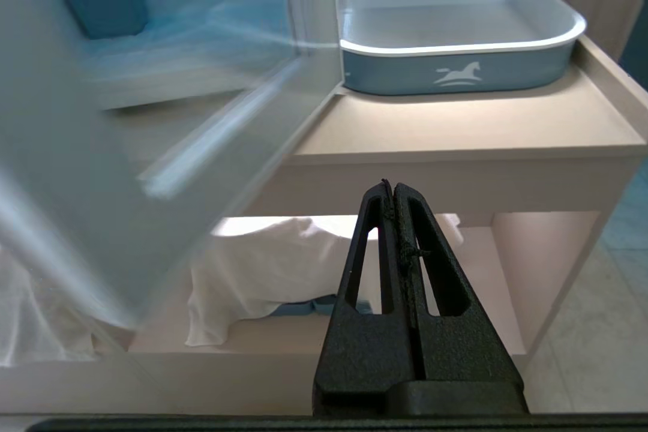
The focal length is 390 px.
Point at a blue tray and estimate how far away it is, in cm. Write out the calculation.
Position in the image: (455, 60)
Edges: (340, 47), (573, 47)
Apparent size = 573 - 340 = 233 px
Real size: about 29.4 cm
Depth = focal length * real size / apparent size = 390 * 29.4 / 233 = 49.2 cm
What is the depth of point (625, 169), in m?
0.444
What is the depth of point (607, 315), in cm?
126.3
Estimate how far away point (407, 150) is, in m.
0.423
